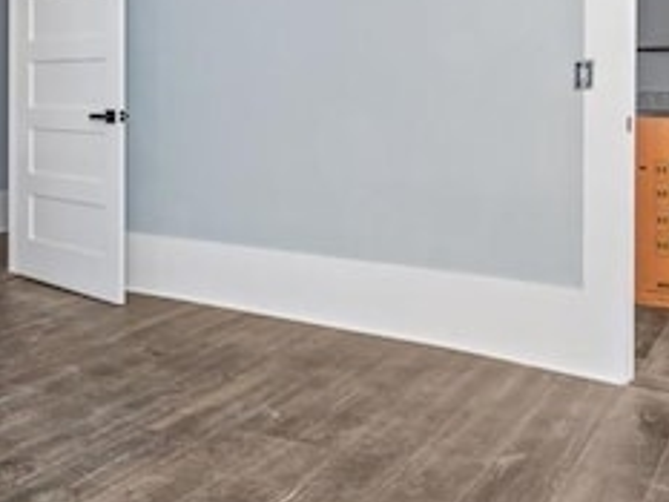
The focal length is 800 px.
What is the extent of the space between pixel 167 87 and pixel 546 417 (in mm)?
2246

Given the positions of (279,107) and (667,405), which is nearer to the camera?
(667,405)

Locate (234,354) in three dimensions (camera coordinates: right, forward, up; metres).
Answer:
(-0.41, 3.19, -0.39)

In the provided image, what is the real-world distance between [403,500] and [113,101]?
2.32 m

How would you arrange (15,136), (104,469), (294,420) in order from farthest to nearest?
1. (15,136)
2. (294,420)
3. (104,469)

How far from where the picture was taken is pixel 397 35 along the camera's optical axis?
10.8 feet

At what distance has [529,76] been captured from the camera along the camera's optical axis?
3.08 metres

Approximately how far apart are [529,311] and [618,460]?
785mm

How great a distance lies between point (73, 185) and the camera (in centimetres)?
390

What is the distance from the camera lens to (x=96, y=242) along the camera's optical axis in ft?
12.6

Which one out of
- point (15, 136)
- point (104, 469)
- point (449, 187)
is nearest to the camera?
point (104, 469)

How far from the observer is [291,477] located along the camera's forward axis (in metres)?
2.25

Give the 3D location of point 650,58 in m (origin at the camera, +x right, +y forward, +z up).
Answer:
(2.04, 5.66, 1.32)

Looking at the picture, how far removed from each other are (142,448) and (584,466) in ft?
3.96

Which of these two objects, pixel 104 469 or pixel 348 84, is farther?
pixel 348 84

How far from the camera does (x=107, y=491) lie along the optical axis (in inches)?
82.1

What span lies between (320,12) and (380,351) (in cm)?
144

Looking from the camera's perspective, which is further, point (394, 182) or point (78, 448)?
point (394, 182)

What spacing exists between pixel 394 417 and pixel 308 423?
0.91 feet

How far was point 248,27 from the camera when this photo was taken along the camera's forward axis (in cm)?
361

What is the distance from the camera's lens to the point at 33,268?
4.17 meters

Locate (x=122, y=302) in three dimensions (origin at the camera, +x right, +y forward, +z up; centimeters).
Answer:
(-103, 379, -25)

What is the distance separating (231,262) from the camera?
383cm
